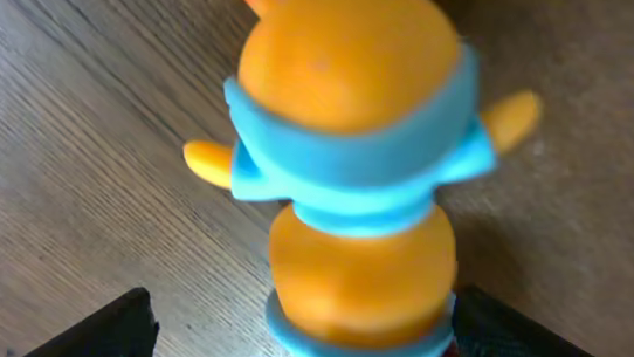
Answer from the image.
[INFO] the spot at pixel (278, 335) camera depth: 3.8 inches
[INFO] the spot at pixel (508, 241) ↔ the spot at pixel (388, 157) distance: 3.4 inches
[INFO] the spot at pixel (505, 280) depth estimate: 5.5 inches
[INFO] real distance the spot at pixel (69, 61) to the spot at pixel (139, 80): 0.8 inches
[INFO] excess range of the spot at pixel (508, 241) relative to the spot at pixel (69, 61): 1.0 inches
